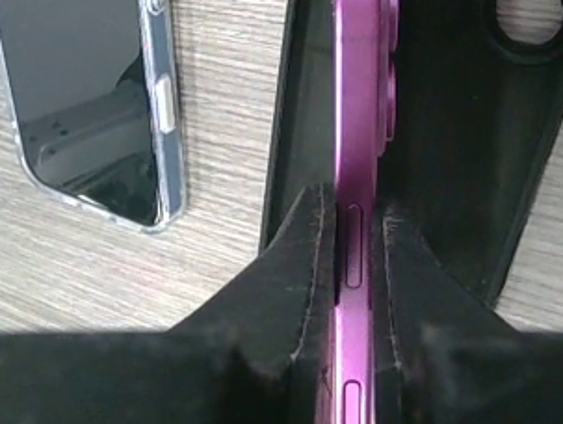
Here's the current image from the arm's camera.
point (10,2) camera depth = 25 centimetres
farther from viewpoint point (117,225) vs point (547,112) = point (117,225)
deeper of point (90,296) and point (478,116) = point (90,296)
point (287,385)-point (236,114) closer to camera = point (287,385)
